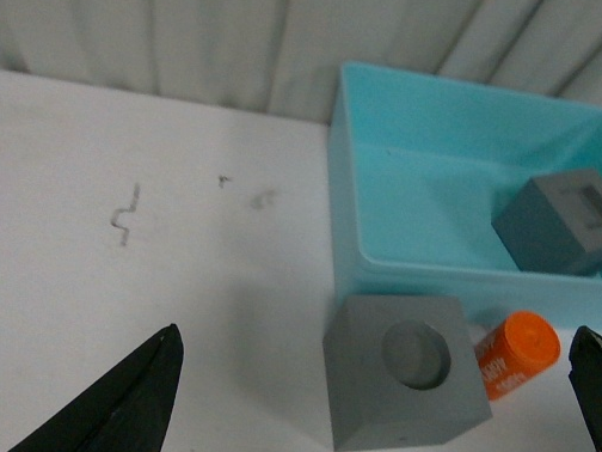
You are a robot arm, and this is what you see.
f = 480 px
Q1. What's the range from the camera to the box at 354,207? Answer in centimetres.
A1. 36.2

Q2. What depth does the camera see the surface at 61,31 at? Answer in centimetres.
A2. 46.9

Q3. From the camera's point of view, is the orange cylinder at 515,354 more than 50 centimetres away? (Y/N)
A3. N

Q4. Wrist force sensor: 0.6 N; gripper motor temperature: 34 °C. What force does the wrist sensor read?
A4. 0.6 N

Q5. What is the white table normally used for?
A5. Putting things on.

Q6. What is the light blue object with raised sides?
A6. It is an open bin.

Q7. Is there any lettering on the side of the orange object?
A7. Yes, there is pale lettering on its side.

